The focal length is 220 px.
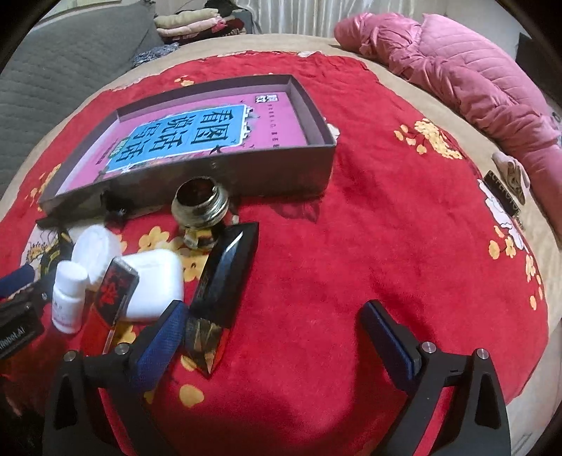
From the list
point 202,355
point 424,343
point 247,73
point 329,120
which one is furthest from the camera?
point 247,73

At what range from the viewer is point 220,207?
0.121 metres

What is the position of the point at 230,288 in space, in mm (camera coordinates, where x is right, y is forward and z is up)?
(-24, 105, -24)

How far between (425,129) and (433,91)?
424mm

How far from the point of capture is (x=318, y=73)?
33.8 centimetres

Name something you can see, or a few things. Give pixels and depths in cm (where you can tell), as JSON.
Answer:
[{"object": "pink padded jacket", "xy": [456, 77]}, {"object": "brass threaded fitting", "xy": [200, 203], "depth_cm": 12.1}, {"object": "white earbud case", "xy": [154, 280], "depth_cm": 11.0}, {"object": "dark shallow box", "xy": [266, 168], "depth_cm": 13.7}, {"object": "small white bottle", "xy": [69, 296]}]

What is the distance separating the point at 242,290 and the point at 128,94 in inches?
22.53

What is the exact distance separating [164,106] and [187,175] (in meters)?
0.248

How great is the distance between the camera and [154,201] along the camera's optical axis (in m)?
0.148

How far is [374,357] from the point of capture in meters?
0.096

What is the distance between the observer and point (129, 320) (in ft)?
0.347

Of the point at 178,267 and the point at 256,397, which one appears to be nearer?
the point at 256,397

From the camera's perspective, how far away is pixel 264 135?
0.633 feet

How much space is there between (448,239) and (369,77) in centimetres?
45.0

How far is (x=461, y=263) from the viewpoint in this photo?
0.122m

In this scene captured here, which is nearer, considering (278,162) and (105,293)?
(105,293)

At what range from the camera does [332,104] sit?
0.257 m

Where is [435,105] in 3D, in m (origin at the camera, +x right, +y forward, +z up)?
(0.401, 0.360, 0.343)
